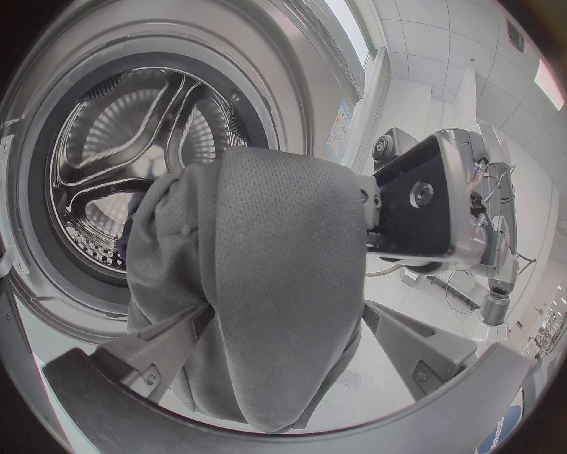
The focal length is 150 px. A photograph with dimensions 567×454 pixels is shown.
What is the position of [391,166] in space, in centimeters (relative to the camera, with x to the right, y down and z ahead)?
(5.6, -3.1, 6.6)

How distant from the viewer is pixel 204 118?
33.4cm

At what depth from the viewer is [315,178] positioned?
6.0 centimetres

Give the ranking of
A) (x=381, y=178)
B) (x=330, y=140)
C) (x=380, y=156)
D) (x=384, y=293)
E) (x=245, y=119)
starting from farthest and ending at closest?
(x=384, y=293)
(x=330, y=140)
(x=245, y=119)
(x=380, y=156)
(x=381, y=178)

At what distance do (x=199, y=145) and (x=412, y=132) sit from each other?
8.527 ft

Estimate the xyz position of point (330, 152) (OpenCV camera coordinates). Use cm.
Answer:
(9.3, -14.6, 27.6)

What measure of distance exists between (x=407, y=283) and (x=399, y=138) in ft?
6.10

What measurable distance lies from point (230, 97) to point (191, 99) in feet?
0.93

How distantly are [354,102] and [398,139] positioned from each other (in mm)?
270

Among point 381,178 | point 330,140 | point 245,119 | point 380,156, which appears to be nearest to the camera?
point 381,178

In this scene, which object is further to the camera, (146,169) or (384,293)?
(384,293)

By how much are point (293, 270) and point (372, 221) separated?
4.7 centimetres

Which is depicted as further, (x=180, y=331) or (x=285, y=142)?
(x=285, y=142)

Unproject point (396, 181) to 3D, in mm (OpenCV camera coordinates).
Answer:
(56, -23, 64)

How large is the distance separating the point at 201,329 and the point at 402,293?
5.391 feet

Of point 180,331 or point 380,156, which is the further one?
point 380,156

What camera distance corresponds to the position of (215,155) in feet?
1.35

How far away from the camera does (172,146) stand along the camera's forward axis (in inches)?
11.50

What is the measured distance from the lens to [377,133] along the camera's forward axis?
1824 mm

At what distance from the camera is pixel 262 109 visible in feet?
0.47

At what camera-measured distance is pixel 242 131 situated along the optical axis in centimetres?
19.2

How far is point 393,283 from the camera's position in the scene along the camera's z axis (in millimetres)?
1253

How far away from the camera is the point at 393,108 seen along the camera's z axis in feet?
5.21
